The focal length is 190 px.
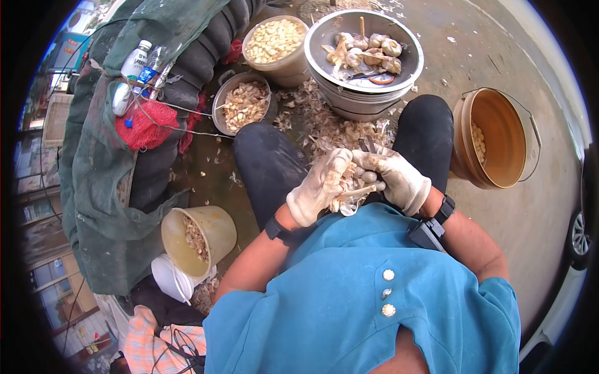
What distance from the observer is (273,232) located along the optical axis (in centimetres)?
28.9

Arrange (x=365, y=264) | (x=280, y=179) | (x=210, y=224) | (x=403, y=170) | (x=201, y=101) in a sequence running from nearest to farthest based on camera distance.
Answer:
(x=365, y=264)
(x=403, y=170)
(x=280, y=179)
(x=210, y=224)
(x=201, y=101)

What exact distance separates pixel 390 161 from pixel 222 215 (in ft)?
2.678

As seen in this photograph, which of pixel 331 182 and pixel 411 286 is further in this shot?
pixel 331 182

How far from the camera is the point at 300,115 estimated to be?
79.0 cm

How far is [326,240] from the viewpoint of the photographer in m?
0.312

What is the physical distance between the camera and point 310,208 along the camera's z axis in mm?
287

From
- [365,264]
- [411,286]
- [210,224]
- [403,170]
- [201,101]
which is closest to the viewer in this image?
[411,286]

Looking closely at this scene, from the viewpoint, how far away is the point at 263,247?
0.295 m

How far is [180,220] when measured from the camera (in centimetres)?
78.6

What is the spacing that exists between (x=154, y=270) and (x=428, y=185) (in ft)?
3.844

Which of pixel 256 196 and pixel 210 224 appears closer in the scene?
pixel 256 196

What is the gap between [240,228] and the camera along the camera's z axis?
2.996 feet

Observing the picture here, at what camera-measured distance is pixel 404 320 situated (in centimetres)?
13.2

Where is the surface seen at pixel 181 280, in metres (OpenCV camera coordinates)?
(-0.581, 0.421, 0.684)

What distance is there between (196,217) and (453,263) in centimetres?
81.3

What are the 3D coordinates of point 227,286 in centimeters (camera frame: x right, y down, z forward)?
(-13.7, 16.7, 28.3)

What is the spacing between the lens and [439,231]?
0.228 meters

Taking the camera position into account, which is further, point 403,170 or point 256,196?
point 256,196

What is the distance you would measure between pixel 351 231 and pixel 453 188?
72.1cm

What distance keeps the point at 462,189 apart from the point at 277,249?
87.4 centimetres

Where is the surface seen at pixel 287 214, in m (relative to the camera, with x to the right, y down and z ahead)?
(-0.029, 0.036, 0.295)

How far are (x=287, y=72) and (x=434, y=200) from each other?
2.113 ft
